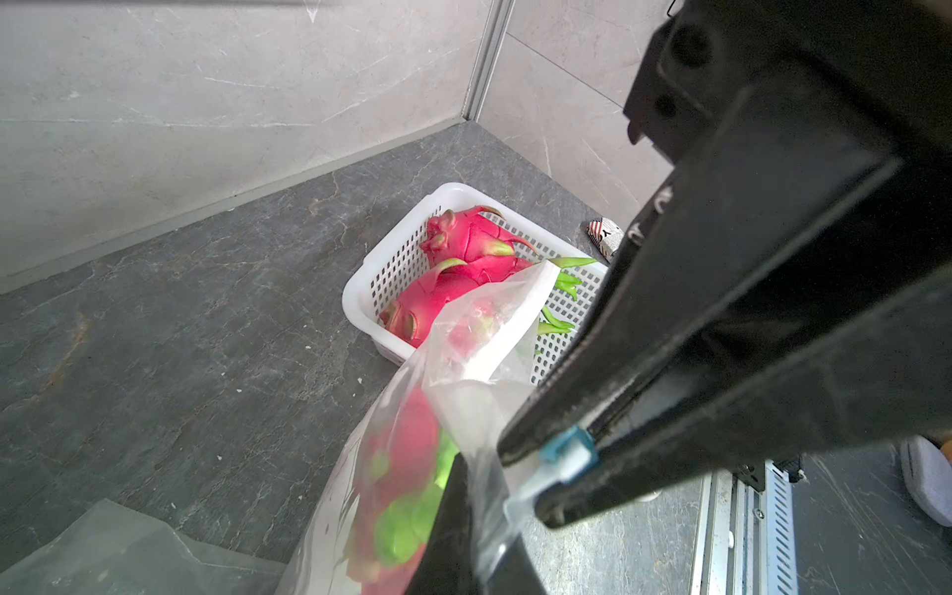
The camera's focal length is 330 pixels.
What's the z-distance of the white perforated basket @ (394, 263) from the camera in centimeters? 37.0 cm
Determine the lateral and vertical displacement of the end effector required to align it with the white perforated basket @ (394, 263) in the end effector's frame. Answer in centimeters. Left: 8.9 cm, down: 5.9 cm
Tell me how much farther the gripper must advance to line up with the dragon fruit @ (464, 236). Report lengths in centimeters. 31.3 cm
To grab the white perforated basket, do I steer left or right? Left
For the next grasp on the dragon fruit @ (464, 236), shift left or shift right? Left
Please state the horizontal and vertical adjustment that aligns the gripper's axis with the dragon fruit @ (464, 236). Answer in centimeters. Left: 1.2 cm, down: 4.3 cm
